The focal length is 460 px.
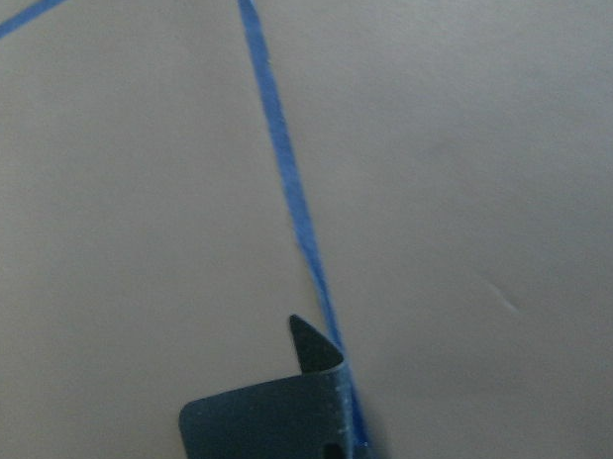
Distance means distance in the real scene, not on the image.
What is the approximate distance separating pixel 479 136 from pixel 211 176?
13.4cm

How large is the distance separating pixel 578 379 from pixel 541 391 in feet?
0.049

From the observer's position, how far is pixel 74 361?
0.266 meters

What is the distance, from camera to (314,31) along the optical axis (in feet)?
0.751

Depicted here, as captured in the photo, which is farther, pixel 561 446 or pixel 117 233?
pixel 117 233

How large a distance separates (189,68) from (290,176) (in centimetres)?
8.8

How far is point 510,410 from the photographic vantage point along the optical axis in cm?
18.8

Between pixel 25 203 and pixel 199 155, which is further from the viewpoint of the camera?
pixel 25 203

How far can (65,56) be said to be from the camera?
0.928 ft

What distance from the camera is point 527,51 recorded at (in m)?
0.195

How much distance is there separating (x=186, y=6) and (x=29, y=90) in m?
0.121

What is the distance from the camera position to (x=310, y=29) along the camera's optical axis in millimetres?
230

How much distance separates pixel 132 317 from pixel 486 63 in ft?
0.722

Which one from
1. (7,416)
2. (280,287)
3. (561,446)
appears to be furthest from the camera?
(7,416)

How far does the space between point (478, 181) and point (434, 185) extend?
19mm

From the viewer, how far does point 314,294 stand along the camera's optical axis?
0.720 ft

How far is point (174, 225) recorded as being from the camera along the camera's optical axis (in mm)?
249

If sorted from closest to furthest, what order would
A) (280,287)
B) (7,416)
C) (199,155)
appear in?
1. (280,287)
2. (199,155)
3. (7,416)

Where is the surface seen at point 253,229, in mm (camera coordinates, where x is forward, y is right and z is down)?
(233, -27, 0)

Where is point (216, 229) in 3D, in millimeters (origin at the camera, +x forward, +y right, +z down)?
(240, -47, 0)

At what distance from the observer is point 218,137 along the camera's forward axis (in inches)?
9.58

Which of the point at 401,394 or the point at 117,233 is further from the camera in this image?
the point at 117,233

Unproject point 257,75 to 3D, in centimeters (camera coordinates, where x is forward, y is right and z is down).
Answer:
(23.8, -2.5, -8.0)
